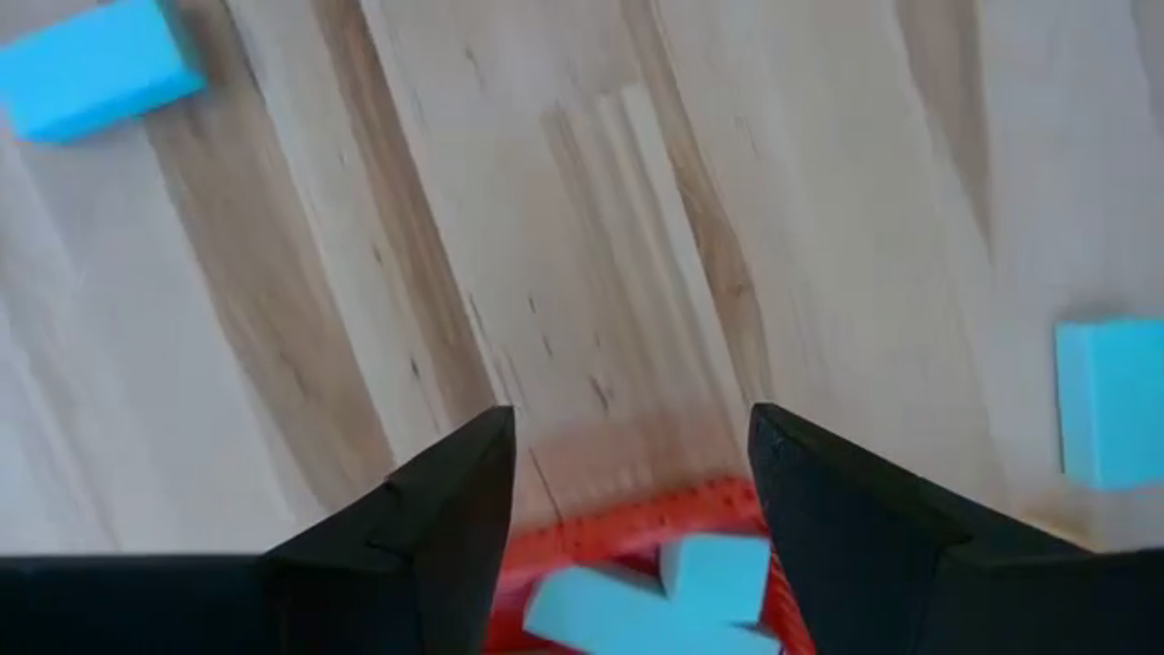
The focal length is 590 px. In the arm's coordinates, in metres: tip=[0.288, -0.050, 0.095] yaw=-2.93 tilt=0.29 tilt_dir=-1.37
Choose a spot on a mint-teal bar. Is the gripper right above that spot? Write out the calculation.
Mint-teal bar: pixel (106, 64)
Going straight down, the gripper lands at: (614, 367)
Offset right in the picture ≈ -0.169 m
Offset up in the picture ≈ 0.103 m
Picture right, in the arm's axes = (cos(yaw), sin(yaw)) = (cos(-2.93), sin(-2.93)) = (-0.978, -0.210)
Picture up, in the arm's axes = (-sin(yaw), cos(yaw)) = (0.210, -0.978)
Move = offset right × picture right + offset up × picture up = -0.169 × (-0.978, -0.210) + 0.103 × (0.210, -0.978) = (0.187, -0.065) m
Goal = tip + move = (0.288, -0.050) + (0.187, -0.065) = (0.475, -0.115) m
Length of the move = √(0.187² + (-0.065)²) = 0.198 m
Lined up (within 0.02 m)? 0.198 ≥ 0.02, so no
